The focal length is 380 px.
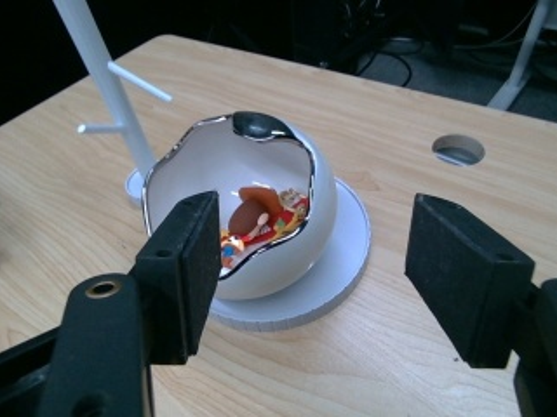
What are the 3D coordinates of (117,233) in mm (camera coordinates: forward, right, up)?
(361, -153, -24)

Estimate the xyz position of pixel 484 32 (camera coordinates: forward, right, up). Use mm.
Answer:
(1798, 993, 851)

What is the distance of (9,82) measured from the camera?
765 mm

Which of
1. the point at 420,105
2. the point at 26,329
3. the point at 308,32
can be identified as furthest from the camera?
the point at 308,32

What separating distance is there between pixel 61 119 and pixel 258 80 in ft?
0.903

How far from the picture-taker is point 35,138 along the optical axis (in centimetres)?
49.6

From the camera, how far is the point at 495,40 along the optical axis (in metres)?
1.684

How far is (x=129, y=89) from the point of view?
0.553 meters

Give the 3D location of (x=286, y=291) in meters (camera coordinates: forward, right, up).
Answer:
(0.280, 0.006, -0.061)

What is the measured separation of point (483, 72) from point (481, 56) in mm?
135

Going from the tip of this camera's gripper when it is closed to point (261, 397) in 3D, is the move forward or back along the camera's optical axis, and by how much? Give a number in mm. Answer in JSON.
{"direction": "forward", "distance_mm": 134}

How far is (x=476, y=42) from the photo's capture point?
174.8 cm

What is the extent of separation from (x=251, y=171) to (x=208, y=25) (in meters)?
1.324

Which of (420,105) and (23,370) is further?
(420,105)

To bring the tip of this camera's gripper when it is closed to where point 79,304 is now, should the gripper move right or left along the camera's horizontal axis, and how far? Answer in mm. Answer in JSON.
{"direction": "left", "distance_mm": 44}

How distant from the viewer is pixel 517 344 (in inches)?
2.85

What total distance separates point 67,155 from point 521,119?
0.521 meters

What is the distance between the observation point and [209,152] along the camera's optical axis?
11.75 inches

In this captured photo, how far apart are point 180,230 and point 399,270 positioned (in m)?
0.246

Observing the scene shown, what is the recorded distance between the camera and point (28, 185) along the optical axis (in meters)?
0.431

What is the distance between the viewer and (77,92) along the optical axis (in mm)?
565

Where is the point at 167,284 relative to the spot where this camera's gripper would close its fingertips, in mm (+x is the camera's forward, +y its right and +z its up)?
(-38, -32, -6)

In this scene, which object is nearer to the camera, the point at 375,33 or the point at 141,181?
the point at 141,181

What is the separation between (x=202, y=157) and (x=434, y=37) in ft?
5.019

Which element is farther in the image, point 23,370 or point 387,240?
point 387,240

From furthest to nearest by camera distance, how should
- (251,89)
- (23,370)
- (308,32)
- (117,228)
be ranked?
(308,32) > (251,89) > (117,228) > (23,370)

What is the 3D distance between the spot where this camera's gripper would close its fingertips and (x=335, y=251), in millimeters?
191
